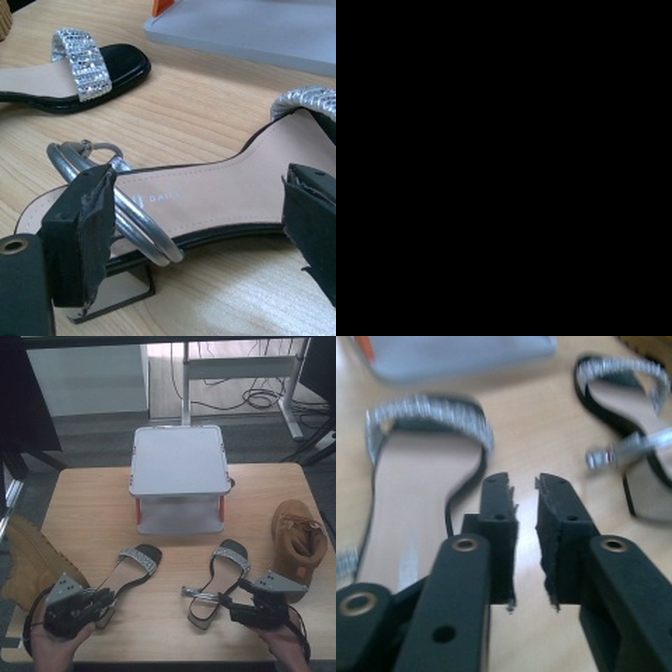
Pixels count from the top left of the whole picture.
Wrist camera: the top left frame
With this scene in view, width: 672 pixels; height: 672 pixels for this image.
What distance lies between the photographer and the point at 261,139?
202mm

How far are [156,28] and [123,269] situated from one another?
0.293 metres

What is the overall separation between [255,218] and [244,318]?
0.162ft

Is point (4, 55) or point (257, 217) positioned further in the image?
point (4, 55)

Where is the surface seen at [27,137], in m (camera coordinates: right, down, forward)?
(-0.126, -0.027, 0.275)

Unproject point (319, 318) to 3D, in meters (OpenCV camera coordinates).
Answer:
(0.073, 0.072, 0.143)

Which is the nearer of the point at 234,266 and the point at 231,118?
the point at 234,266

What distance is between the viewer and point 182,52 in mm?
321

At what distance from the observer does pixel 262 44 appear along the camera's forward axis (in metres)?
0.286

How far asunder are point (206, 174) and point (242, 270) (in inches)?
2.20

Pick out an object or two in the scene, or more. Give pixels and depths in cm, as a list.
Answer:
- grey two-tier stand [276,35]: 29.2 cm

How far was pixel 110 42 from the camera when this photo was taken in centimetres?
36.6

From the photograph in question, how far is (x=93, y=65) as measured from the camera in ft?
0.887

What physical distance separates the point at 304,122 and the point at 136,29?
256 mm

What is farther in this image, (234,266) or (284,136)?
(284,136)

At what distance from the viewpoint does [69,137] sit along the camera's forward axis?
263 mm

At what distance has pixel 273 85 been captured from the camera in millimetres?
259

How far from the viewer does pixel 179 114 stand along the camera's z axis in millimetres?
257
